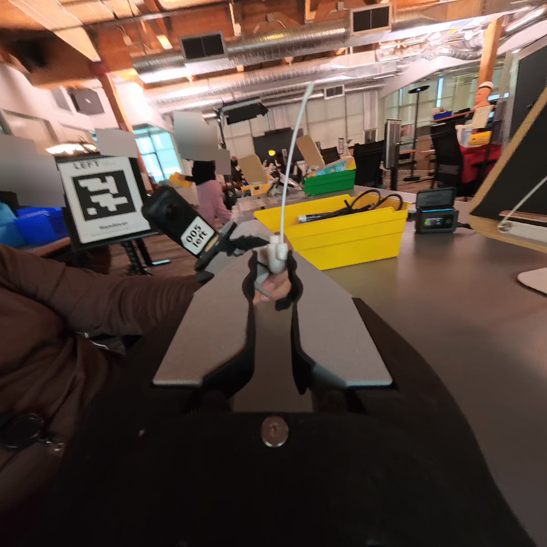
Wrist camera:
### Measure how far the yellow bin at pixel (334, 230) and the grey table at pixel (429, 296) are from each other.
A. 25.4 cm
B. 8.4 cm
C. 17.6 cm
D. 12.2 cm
C.

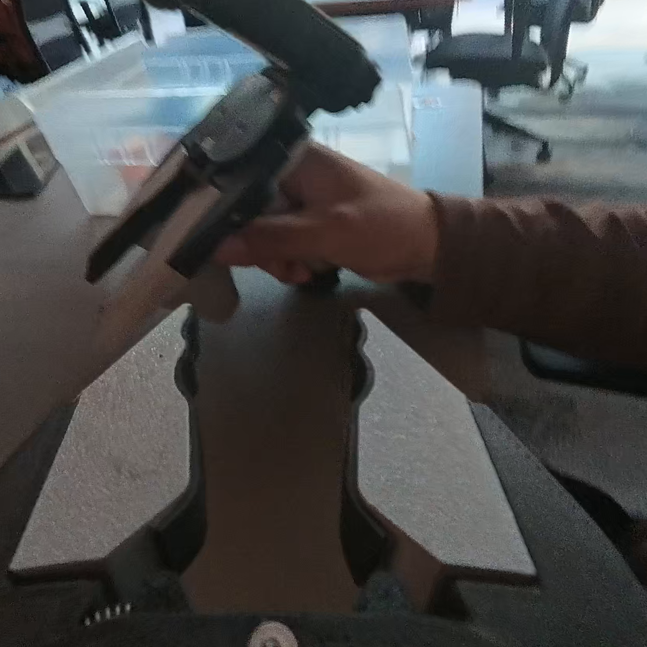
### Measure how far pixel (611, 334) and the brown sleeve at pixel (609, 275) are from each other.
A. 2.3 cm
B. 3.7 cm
B.

